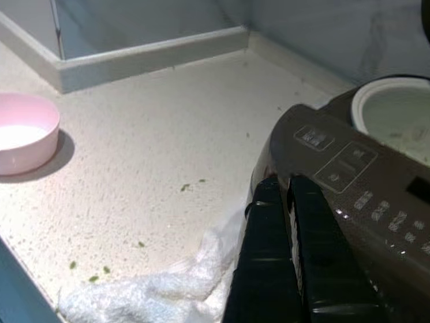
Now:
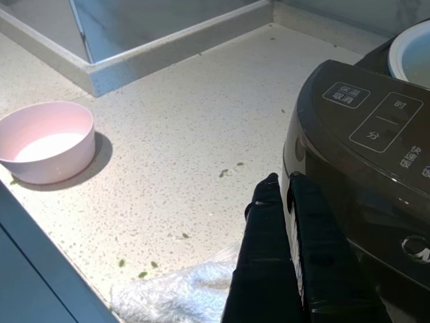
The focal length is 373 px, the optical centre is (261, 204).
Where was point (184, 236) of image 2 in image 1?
[140, 244]
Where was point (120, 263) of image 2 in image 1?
[71, 265]
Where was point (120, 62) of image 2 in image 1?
[92, 63]
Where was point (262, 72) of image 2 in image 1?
[232, 95]
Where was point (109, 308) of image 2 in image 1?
[55, 310]
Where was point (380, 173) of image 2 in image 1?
[337, 211]
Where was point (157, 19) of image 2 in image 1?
[136, 28]
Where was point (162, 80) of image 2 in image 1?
[133, 87]
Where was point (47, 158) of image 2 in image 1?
[5, 149]
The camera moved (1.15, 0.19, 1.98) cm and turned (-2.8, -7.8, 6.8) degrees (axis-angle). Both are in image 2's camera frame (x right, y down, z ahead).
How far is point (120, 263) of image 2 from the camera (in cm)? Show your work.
Same point in image 1: (71, 265)
Lens distortion: small
Corrected for the turn = (71, 265) rotated by (2.8, 7.8, -6.8) degrees = (139, 261)
Shift in x = 139 - 120 = 19 px
Pixels from centre = 139 - 261 = -122 px
Depth = (focal length * move right - pixels from centre * move ahead) / shift = (373 * 1.15 - (-122) * 1.98) / 19 = (428.95 - (-241.56)) / 19 = 670.51 / 19 = 35.3 cm
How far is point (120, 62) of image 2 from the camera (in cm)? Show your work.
Same point in image 1: (92, 63)
Lens distortion: small
Corrected for the turn = (92, 63) rotated by (2.8, 7.8, -6.8) degrees = (132, 67)
Shift in x = 132 - 120 = 12 px
Pixels from centre = 132 - 261 = -129 px
Depth = (focal length * move right - pixels from centre * move ahead) / shift = (373 * 1.15 - (-129) * 1.98) / 12 = (428.95 - (-255.42)) / 12 = 684.37 / 12 = 57.0 cm
